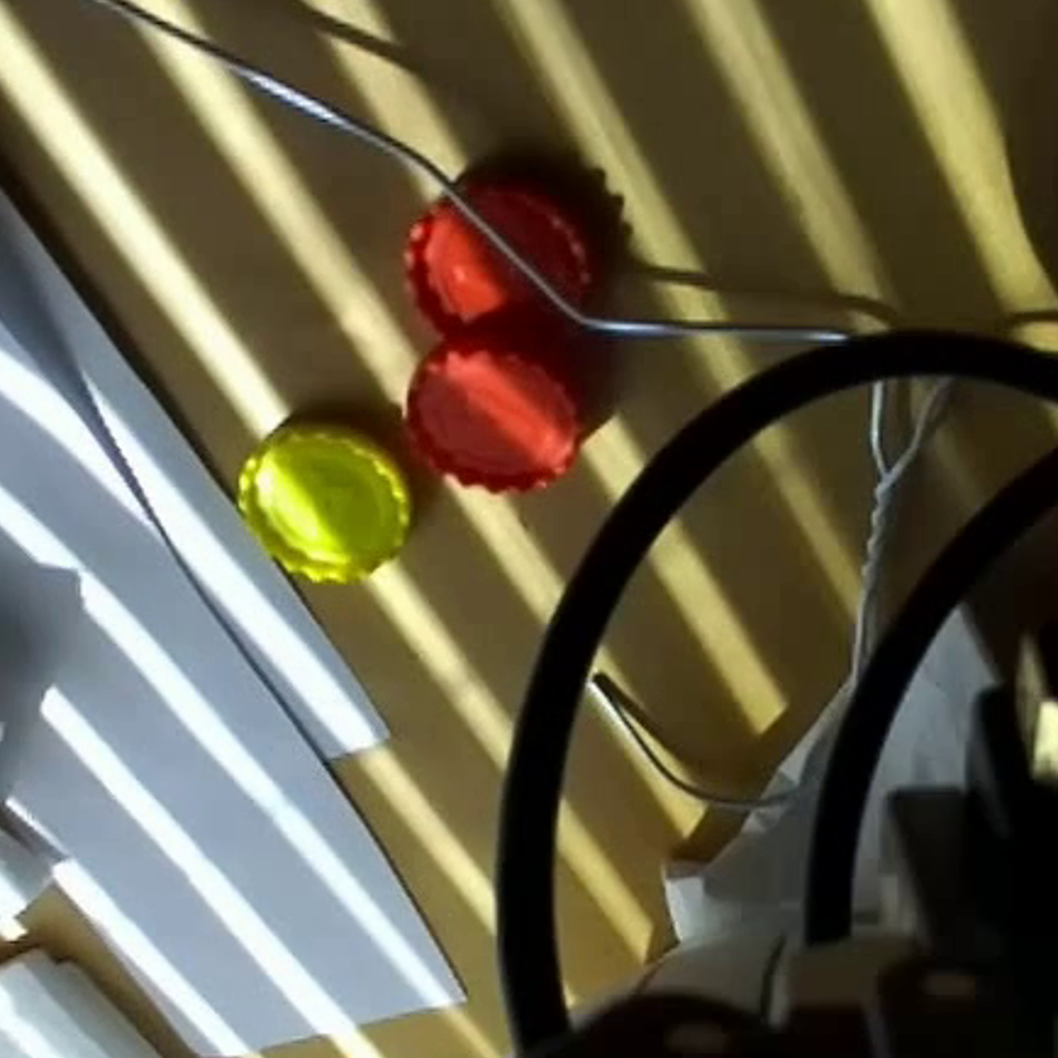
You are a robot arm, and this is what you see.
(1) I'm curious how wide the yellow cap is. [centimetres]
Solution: 3.1
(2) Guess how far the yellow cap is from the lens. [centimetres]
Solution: 33.0
